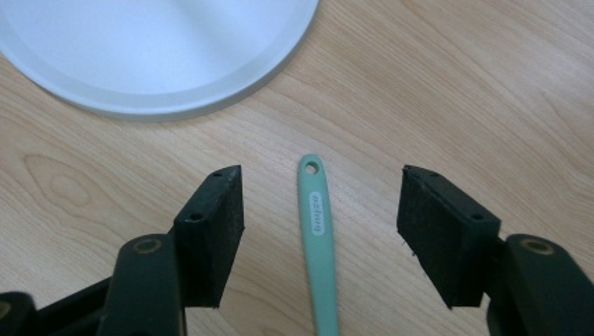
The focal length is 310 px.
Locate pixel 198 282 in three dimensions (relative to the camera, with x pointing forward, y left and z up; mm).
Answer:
(73, 24, -28)

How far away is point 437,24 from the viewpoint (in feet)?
0.680

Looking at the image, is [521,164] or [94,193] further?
[521,164]

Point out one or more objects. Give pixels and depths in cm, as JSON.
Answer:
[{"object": "mint-green utensil handle", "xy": [318, 231], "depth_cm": 16.9}]

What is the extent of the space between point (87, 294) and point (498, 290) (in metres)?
0.090

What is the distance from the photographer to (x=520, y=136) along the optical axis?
0.199 metres

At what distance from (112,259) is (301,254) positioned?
0.103m

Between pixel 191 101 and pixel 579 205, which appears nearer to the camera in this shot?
pixel 191 101

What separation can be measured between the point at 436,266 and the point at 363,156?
0.109 metres

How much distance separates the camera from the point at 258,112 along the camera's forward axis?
185 millimetres

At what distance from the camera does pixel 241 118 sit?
7.24 inches

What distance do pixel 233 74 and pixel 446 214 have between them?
0.141 metres

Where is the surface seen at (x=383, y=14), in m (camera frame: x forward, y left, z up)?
(0.205, -0.059, 0.103)

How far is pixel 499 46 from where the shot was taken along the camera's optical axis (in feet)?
0.685

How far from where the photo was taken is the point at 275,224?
0.575 feet

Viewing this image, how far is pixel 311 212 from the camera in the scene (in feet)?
0.562

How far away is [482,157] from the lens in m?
0.194
